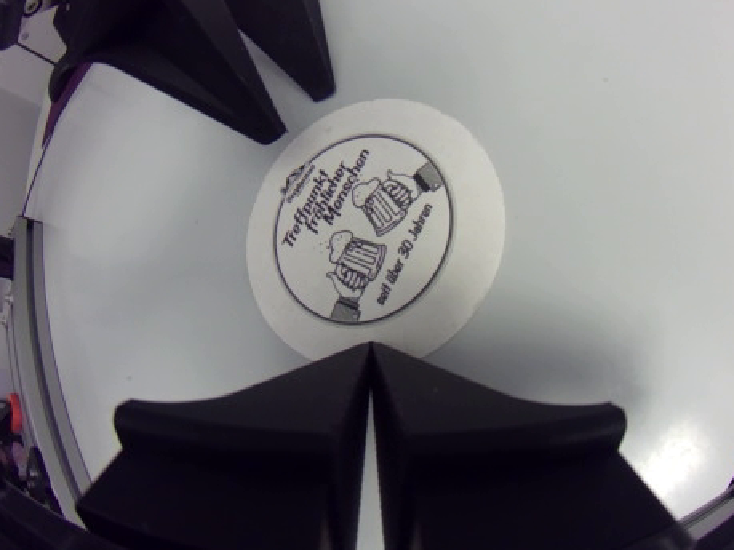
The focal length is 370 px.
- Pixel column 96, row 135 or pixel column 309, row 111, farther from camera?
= pixel column 96, row 135
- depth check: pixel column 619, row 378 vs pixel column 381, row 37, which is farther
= pixel column 381, row 37
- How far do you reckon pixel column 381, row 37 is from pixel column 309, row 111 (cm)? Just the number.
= 4.7
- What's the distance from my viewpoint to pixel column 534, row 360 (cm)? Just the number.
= 9.7
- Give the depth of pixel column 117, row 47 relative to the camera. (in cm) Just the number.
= 8.3
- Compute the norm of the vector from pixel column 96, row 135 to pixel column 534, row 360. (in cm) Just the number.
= 38.8
